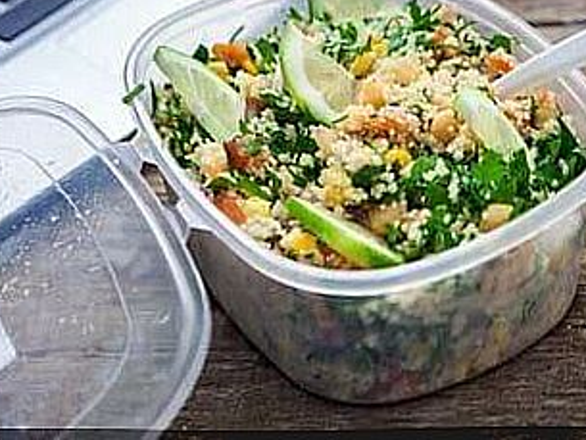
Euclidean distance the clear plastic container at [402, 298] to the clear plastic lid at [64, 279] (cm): 12.2
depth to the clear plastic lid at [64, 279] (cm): 89.8
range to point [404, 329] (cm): 86.7
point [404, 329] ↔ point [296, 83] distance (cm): 10.0
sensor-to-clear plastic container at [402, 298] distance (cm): 86.0
